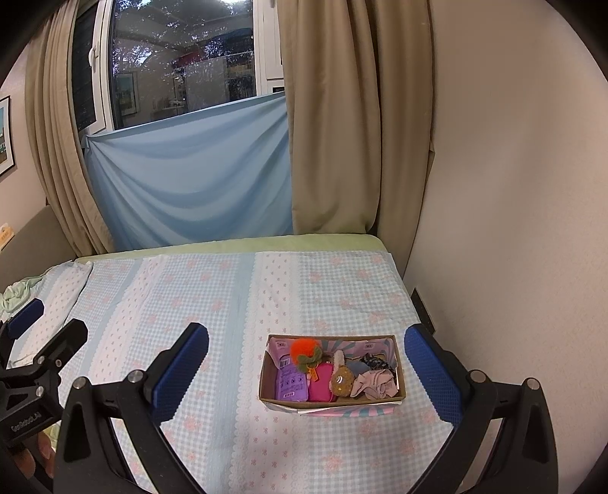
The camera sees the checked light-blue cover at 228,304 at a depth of twenty-nine inches.
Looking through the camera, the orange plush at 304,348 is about twenty inches away.
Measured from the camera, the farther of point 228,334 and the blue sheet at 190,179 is the blue sheet at 190,179.
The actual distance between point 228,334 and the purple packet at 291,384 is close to ten inches.
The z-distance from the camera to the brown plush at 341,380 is eighteen inches.
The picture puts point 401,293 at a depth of twenty-nine inches.
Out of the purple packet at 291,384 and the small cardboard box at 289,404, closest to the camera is the small cardboard box.
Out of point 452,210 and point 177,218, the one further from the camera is point 177,218.
